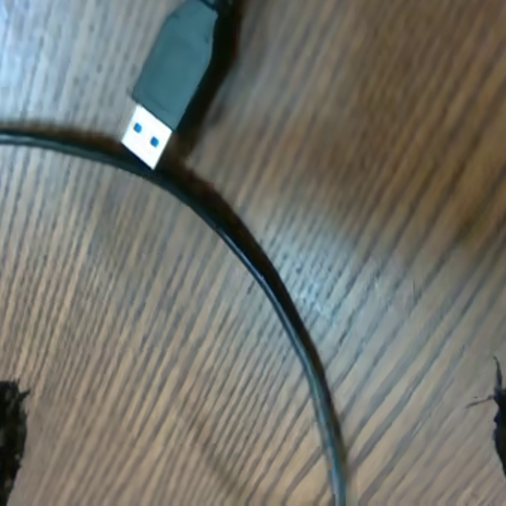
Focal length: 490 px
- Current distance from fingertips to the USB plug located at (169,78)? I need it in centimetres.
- 8 centimetres
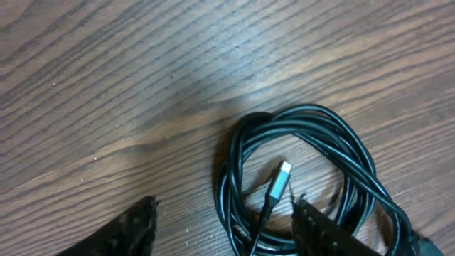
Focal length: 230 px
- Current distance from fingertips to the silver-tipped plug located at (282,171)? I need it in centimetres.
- 8 centimetres
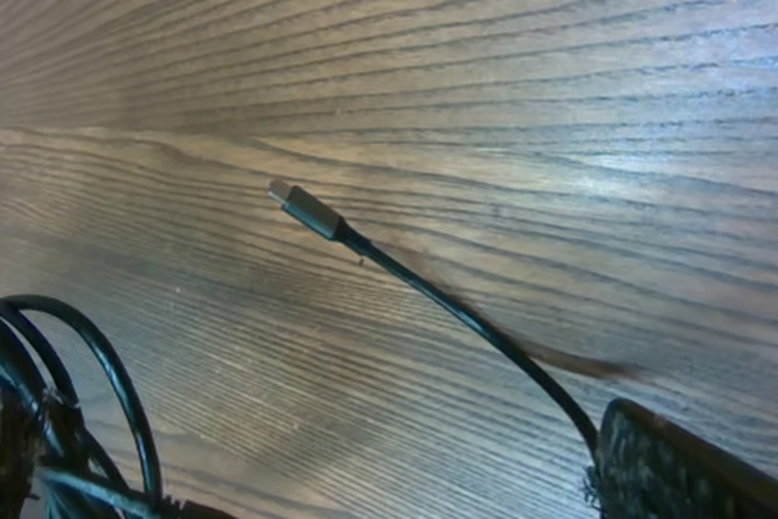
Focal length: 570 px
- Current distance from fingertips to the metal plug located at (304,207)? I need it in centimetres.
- 16 centimetres
